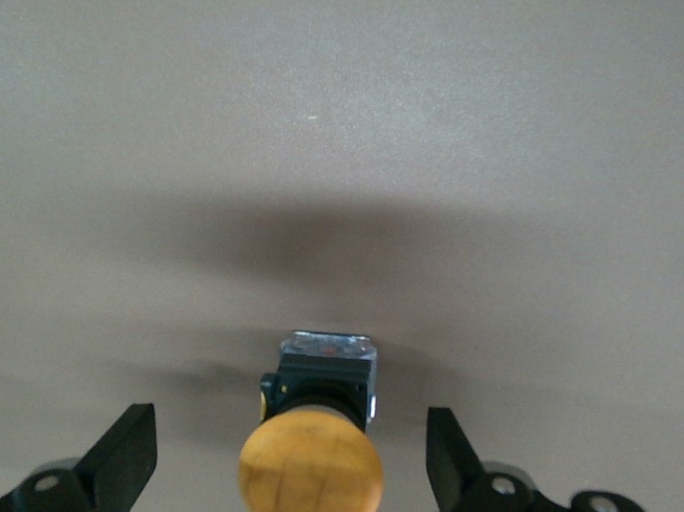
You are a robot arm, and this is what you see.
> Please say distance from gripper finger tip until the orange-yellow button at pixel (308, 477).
1.8 inches
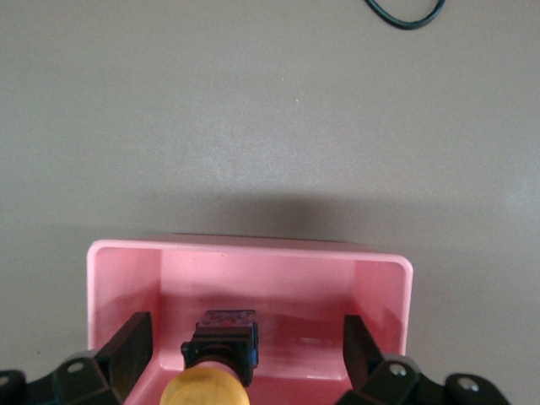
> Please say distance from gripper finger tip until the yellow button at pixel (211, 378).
1.3 inches
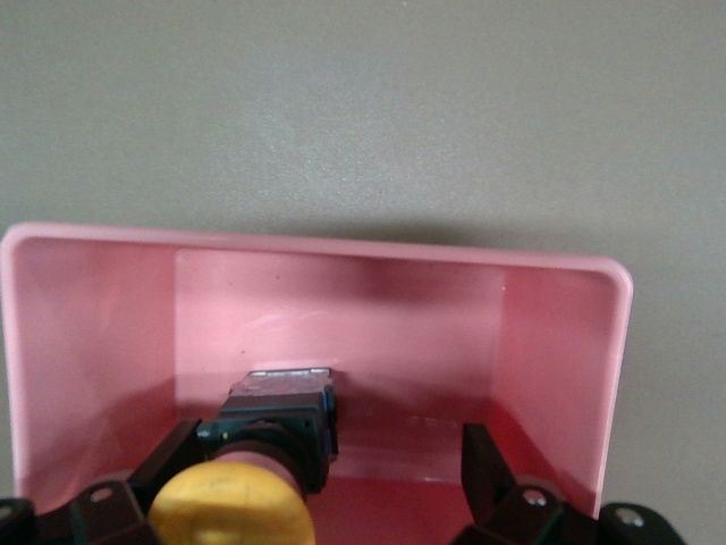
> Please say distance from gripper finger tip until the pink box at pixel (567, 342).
3.5 inches
